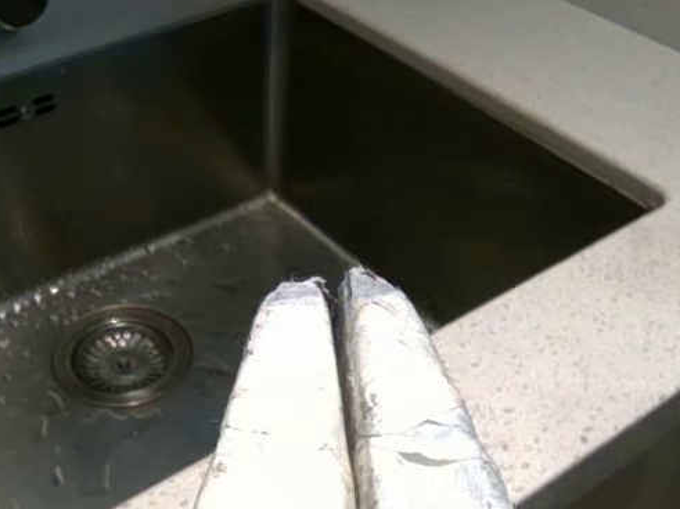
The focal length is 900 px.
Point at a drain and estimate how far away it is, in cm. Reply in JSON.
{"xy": [122, 358], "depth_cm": 74.1}
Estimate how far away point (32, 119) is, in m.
0.684
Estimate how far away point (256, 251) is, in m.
0.834
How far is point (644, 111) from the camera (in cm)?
61.1
